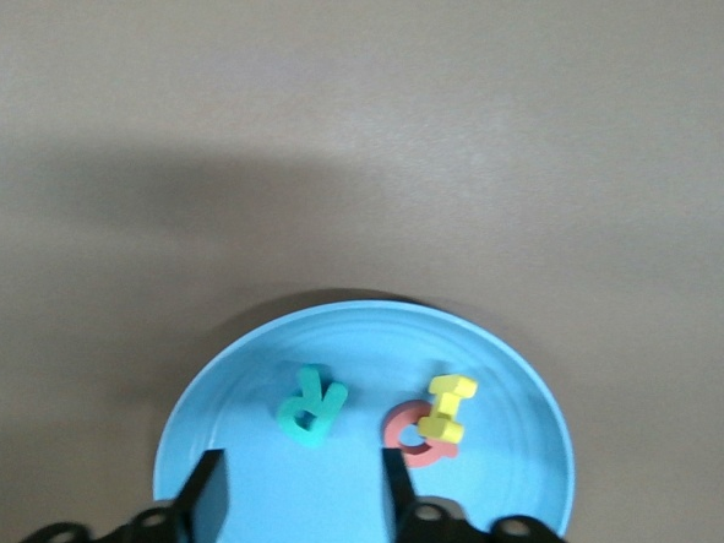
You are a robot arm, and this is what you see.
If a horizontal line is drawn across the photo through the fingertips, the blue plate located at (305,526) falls below it.
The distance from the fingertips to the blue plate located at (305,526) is 10 centimeters.
